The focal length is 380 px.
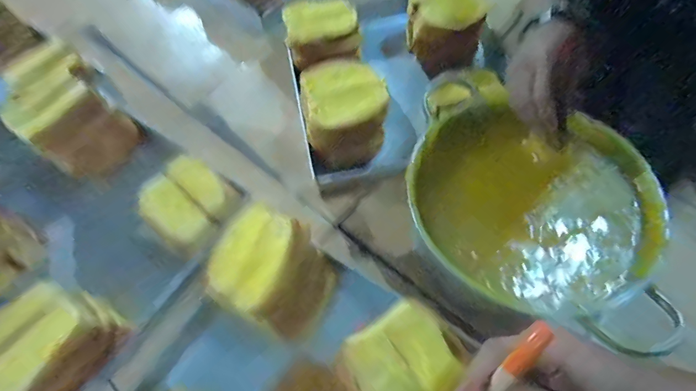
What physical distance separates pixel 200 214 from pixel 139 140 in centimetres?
27.5

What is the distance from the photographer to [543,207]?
1.608ft

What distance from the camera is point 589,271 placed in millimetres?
443

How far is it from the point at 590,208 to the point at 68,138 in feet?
2.696

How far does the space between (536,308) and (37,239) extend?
807 millimetres

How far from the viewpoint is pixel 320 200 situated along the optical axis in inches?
26.77

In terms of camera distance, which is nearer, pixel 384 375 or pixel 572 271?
pixel 384 375

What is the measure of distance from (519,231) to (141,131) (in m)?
0.688

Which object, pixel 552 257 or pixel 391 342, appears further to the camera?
pixel 552 257

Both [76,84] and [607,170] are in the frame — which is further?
[76,84]

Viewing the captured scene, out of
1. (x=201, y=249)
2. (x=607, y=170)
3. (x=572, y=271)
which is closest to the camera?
(x=572, y=271)

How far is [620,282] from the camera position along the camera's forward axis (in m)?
0.435

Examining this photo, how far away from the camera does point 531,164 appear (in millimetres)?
507

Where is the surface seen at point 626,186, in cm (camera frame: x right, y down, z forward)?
(35.0, -1.1, 48.2)

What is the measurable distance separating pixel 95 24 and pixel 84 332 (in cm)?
76.2

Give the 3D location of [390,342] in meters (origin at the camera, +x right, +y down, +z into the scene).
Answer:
(0.040, 0.137, 0.357)

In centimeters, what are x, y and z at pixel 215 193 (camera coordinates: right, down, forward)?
(-20.7, -0.3, 59.8)

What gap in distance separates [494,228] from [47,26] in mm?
1041

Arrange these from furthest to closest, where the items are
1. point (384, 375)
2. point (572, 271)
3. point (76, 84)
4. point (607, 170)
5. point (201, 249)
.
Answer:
point (76, 84) → point (201, 249) → point (607, 170) → point (572, 271) → point (384, 375)

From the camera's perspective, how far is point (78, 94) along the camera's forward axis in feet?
2.195

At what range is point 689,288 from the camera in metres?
0.608

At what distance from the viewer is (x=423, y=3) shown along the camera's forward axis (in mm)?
722

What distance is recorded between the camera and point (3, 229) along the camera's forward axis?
0.626 meters
